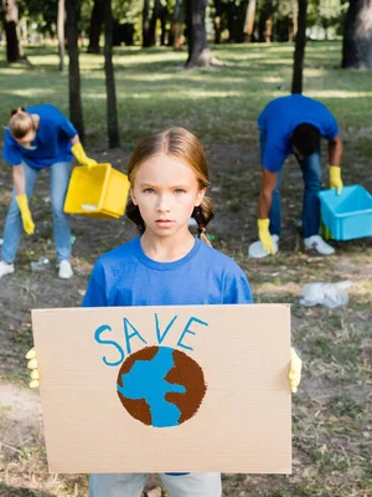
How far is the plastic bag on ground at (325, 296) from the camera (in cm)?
502.7
